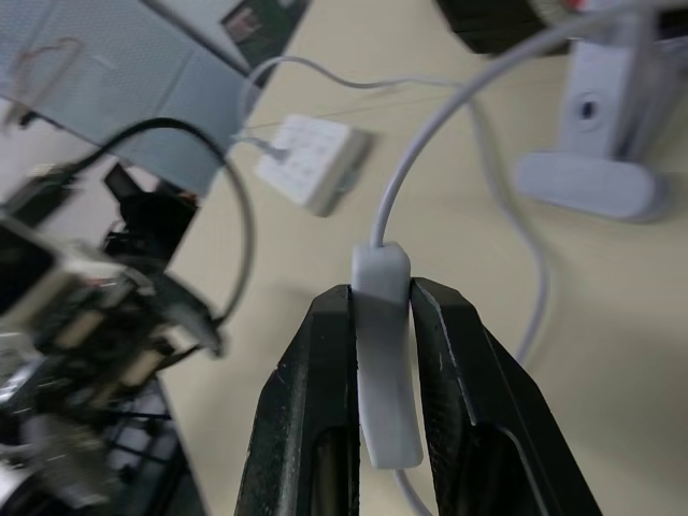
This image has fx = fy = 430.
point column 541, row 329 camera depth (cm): 19.6
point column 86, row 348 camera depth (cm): 18.3
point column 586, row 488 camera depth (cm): 5.4
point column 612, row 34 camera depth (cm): 17.2
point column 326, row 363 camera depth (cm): 6.7
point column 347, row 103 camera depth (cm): 45.8
